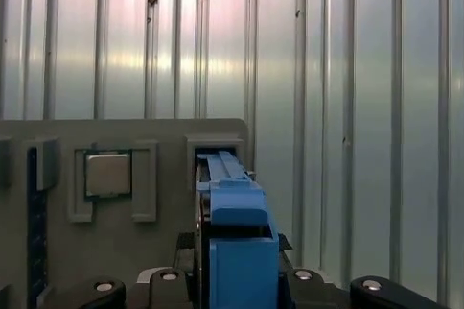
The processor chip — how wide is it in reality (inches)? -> 1.3 in, roughly.
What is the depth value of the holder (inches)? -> About 11.3 in.
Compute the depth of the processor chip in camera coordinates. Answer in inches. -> 11.1 in.
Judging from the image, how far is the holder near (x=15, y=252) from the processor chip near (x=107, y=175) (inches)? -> About 3.7 in.
